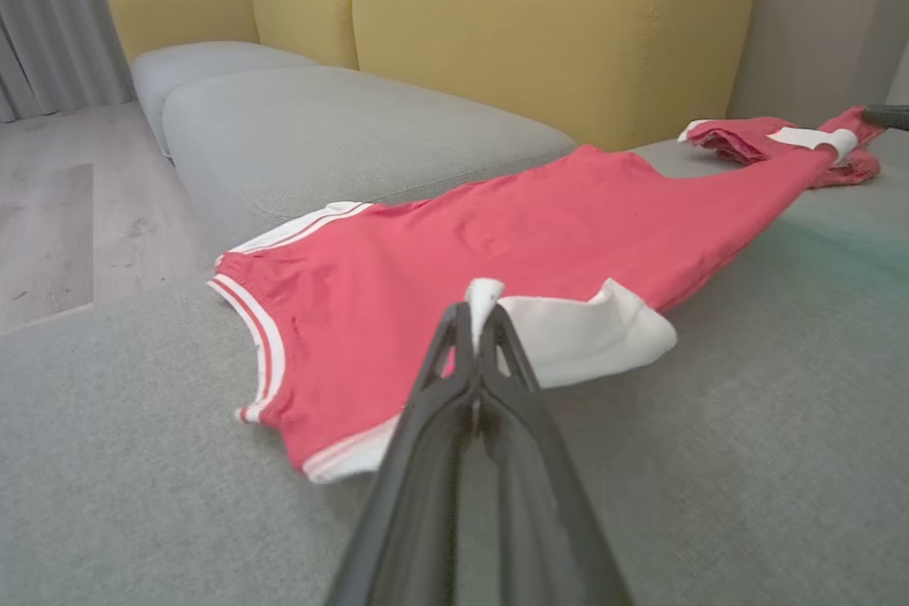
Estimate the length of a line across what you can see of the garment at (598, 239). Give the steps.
True size ≈ 36.9 cm
Edges: (259, 373), (829, 150)
Size in the image = √((829 - 259)² + (373 - 150)²) = 612 px
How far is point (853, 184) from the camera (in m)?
0.479
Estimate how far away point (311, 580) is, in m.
0.167
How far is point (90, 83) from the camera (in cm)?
270.1
